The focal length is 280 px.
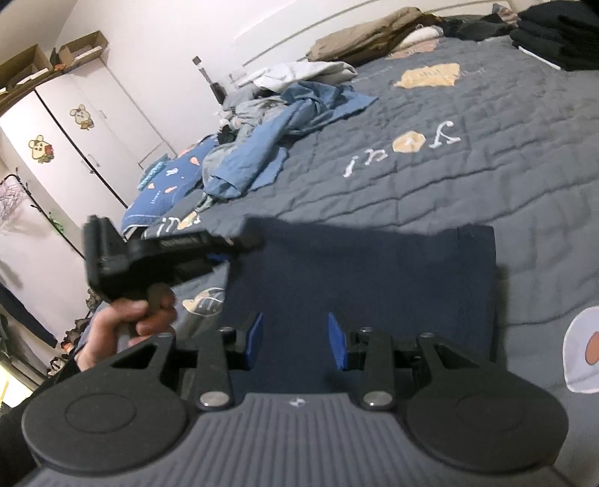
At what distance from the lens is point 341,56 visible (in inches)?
41.07

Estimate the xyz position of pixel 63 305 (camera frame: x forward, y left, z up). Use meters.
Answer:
(1.635, 1.890, -0.432)

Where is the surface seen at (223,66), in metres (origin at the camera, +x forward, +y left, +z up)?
(1.604, 0.516, 1.300)

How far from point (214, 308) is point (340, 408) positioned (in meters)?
0.335

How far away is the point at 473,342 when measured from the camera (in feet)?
0.431

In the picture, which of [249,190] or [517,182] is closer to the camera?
[517,182]

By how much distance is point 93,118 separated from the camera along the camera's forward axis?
5.242ft

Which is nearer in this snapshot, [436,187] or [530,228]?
[530,228]

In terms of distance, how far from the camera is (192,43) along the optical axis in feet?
4.872

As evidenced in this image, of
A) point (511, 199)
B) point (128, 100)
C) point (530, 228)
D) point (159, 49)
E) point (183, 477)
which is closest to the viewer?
point (183, 477)

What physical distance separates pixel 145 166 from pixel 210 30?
1236mm

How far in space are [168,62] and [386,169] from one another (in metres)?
2.149

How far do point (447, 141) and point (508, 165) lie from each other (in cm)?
11.6

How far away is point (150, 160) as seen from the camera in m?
2.087

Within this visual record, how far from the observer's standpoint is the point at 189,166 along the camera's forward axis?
42.33 inches

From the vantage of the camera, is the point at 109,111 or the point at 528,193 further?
the point at 109,111

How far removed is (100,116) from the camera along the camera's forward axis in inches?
65.13

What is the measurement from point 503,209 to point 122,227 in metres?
1.267

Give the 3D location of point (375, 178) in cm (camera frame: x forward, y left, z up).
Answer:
(38.0, -11.2, 10.4)

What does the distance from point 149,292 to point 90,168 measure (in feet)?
6.729

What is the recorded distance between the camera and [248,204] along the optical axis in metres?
0.534

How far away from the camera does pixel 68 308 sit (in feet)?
5.480

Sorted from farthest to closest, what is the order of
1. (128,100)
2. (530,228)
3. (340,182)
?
1. (128,100)
2. (340,182)
3. (530,228)
